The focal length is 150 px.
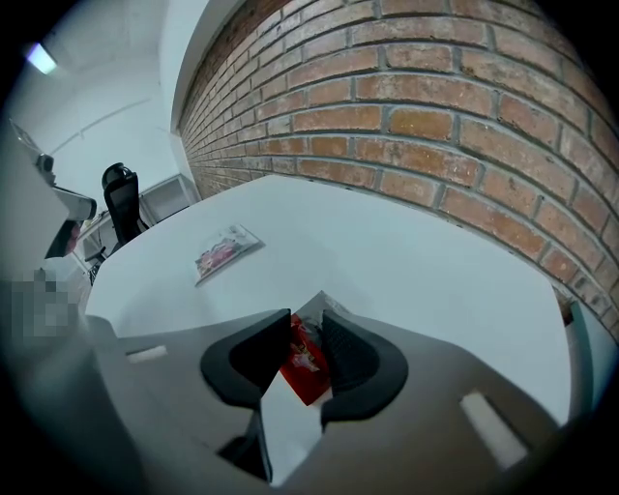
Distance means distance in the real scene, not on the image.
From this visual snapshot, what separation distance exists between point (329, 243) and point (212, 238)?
0.18 m

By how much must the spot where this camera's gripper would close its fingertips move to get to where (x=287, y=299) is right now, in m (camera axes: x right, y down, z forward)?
(-0.012, -0.005, 0.017)

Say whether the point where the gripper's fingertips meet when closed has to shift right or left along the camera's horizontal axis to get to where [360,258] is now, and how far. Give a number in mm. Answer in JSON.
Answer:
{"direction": "right", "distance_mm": 63}

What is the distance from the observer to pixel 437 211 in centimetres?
20.9

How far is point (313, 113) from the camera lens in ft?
0.87

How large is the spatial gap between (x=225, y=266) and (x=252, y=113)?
0.53 m

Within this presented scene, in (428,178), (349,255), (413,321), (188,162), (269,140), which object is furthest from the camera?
(188,162)

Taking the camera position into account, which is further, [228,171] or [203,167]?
[203,167]

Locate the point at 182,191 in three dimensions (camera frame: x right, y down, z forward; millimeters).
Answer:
(-2042, -853, 1819)

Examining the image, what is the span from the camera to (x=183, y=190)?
1.81 m

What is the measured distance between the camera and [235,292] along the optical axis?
13.1 cm

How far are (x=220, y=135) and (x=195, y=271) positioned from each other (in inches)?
33.15

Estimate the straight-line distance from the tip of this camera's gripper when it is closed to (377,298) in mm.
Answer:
68

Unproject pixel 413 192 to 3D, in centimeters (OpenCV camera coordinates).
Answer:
(19.2, -9.6, 22.7)

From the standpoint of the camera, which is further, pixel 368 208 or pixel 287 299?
pixel 368 208

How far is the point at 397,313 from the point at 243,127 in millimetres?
703

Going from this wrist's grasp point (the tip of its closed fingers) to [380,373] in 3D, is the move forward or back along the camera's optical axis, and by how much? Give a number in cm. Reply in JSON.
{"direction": "back", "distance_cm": 6.3}

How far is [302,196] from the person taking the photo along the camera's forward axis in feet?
0.99

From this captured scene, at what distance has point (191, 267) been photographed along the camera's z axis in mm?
160

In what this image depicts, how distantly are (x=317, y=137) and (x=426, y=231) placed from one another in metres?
0.30

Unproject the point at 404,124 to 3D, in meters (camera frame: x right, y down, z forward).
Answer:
(0.158, -0.200, 0.173)

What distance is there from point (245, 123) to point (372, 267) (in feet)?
2.11

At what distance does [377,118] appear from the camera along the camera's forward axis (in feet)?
0.64

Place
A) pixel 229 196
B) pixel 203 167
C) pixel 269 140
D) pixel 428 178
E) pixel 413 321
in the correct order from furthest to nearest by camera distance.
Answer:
pixel 203 167
pixel 269 140
pixel 229 196
pixel 428 178
pixel 413 321

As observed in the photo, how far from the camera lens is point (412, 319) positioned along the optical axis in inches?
3.80

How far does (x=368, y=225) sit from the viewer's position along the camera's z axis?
0.20 metres

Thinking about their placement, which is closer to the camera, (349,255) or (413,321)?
(413,321)
